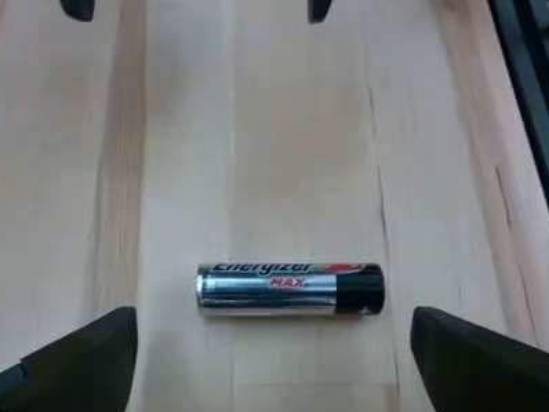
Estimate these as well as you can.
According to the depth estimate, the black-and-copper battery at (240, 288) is 12 cm from the camera.
